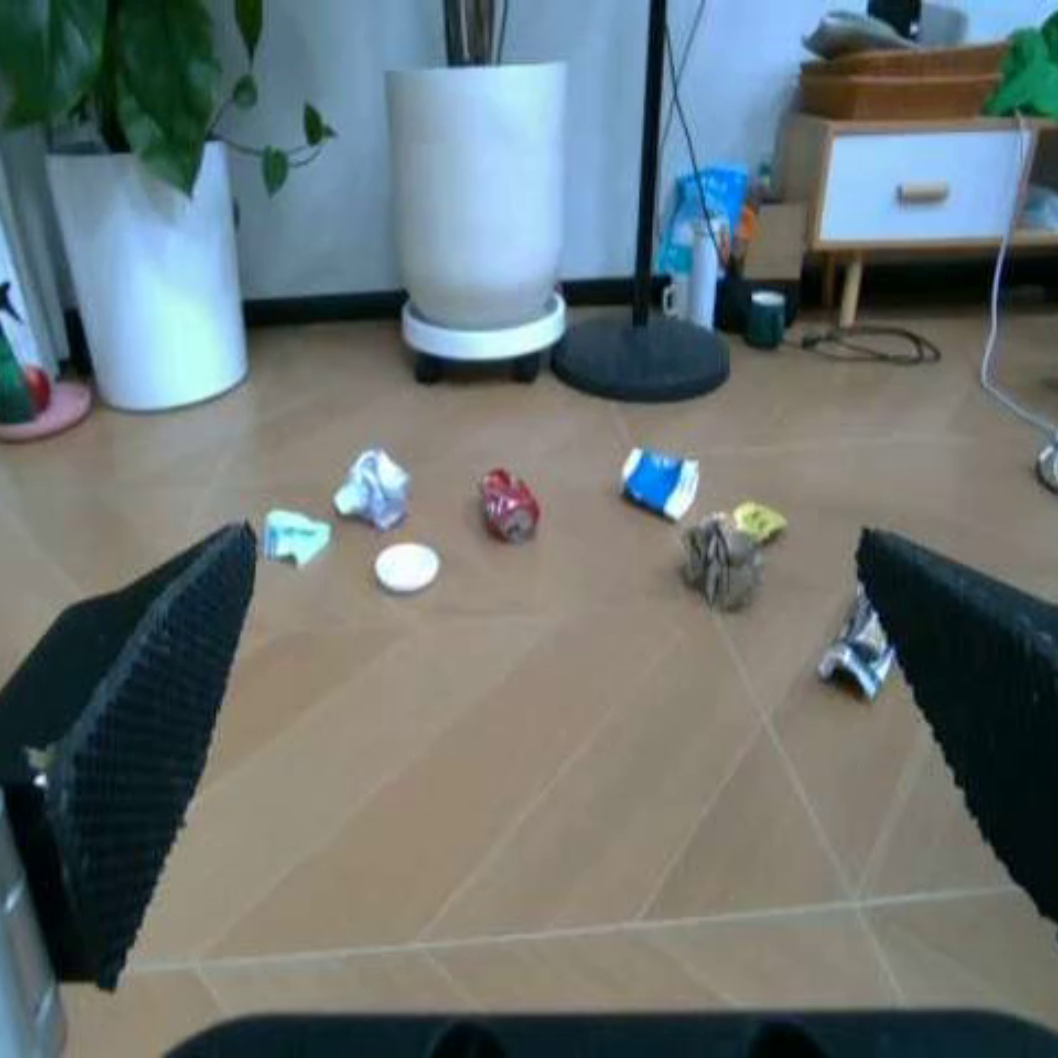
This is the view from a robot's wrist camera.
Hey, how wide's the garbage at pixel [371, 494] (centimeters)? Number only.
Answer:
11.1
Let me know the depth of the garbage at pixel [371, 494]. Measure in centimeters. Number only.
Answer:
114.3
